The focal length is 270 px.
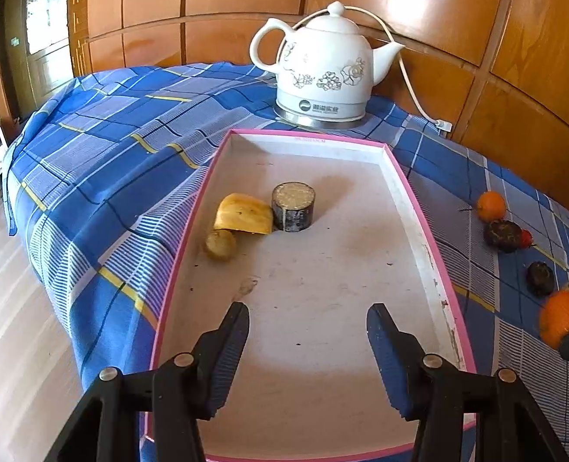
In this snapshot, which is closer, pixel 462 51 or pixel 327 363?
pixel 327 363

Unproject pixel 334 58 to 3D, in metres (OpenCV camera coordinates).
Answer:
(0.062, -0.231, 0.299)

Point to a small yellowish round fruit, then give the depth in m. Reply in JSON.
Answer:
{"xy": [221, 246], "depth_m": 0.185}

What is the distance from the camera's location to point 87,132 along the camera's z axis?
36.6cm

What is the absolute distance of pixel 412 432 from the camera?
0.115m

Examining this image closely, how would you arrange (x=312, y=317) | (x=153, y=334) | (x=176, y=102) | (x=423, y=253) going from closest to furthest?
(x=153, y=334) < (x=312, y=317) < (x=423, y=253) < (x=176, y=102)

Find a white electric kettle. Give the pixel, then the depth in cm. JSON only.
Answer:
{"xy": [324, 70], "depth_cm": 30.9}

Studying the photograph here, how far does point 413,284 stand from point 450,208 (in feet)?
0.453

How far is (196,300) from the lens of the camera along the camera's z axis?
0.172m

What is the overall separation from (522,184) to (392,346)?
505 millimetres

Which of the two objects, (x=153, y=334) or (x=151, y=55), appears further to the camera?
(x=151, y=55)

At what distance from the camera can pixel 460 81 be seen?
1.189ft

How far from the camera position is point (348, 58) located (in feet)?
0.981

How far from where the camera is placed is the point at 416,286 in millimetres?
190

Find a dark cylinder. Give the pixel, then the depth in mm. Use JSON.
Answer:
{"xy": [293, 206], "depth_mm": 205}

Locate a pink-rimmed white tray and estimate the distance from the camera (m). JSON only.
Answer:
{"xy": [413, 212], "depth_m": 0.217}

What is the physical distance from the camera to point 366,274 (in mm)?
196

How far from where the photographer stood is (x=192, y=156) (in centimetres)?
29.0

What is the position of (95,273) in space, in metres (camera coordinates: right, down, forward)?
(-0.158, 0.033, 0.180)

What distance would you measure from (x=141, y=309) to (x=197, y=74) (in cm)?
62.6

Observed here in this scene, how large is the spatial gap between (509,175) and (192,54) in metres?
0.841
